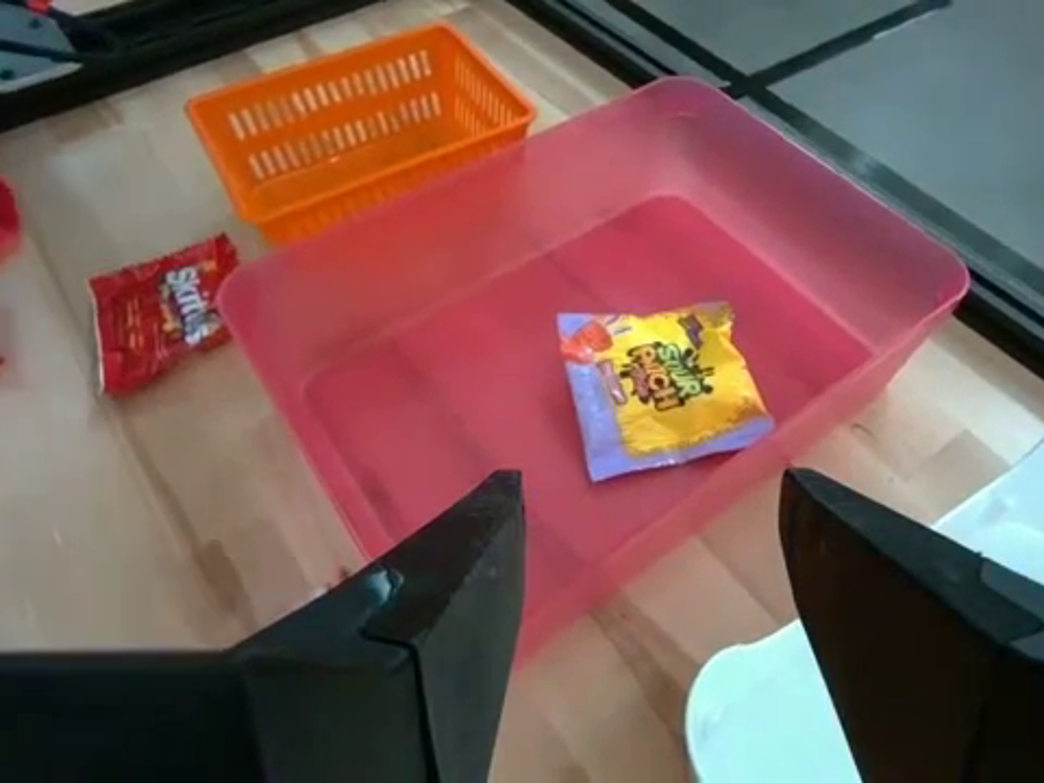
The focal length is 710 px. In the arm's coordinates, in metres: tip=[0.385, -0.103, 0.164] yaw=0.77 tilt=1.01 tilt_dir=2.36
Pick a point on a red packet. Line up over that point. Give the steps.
Red packet: at (157, 316)
Going straight down, the gripper lands at: (651, 739)
Offset right in the picture: about -0.234 m
Offset up in the picture: about 0.184 m
Picture right, in the arm's axes = (cos(yaw), sin(yaw)) = (cos(0.77), sin(0.77)) = (0.718, 0.696)
Picture up, in the arm's axes = (-sin(yaw), cos(yaw)) = (-0.696, 0.718)
Move = offset right * picture right + offset up * picture up = -0.234 * (0.718, 0.696) + 0.184 * (-0.696, 0.718) = (-0.296, -0.031) m
New position = tip + move = (0.385, -0.103) + (-0.296, -0.031) = (0.089, -0.134) m
Length of the move = sqrt((-0.296)^2 + (-0.031)^2) = 0.298 m
Lined up before moving (within 0.02 m)? 0.298 >= 0.02, so no
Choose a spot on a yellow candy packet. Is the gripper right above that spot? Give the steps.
Yellow candy packet: at (668, 401)
Going straight down, the gripper lands at: (651, 739)
Offset right in the picture: about 0.011 m
Offset up in the picture: about 0.132 m
Picture right, in the arm's axes = (cos(yaw), sin(yaw)) = (cos(0.77), sin(0.77)) = (0.718, 0.696)
Picture up, in the arm's axes = (-sin(yaw), cos(yaw)) = (-0.696, 0.718)
Move = offset right * picture right + offset up * picture up = 0.011 * (0.718, 0.696) + 0.132 * (-0.696, 0.718) = (-0.084, 0.102) m
New position = tip + move = (0.385, -0.103) + (-0.084, 0.102) = (0.301, -0.001) m
Length of the move = sqrt((-0.084)^2 + 0.102^2) = 0.132 m
Lined up (within 0.02 m)? 0.132 >= 0.02, so no
